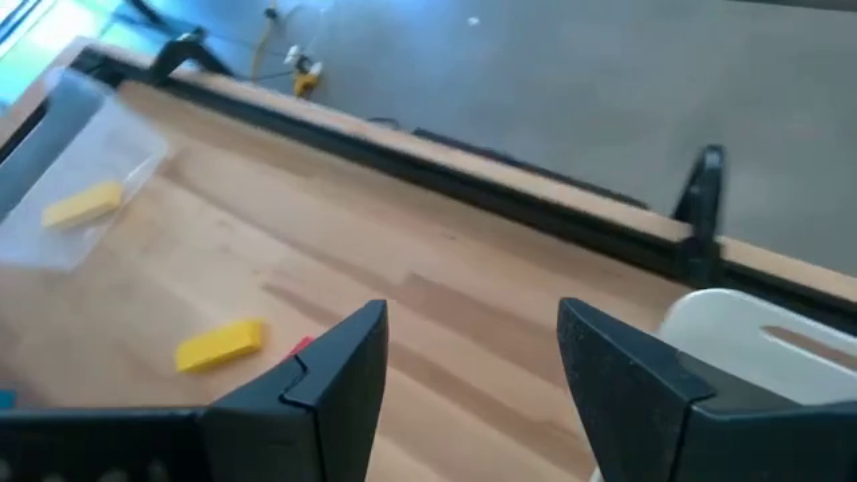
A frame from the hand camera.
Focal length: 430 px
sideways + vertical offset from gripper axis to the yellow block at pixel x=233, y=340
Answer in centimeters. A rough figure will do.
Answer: The alignment correction needed for the yellow block at pixel x=233, y=340 in the end effector's frame is 18 centimeters left and 15 centimeters down.
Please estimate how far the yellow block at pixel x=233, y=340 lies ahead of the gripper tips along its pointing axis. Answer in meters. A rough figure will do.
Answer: The along-axis distance from the fingertips to the yellow block at pixel x=233, y=340 works out to 0.21 meters.
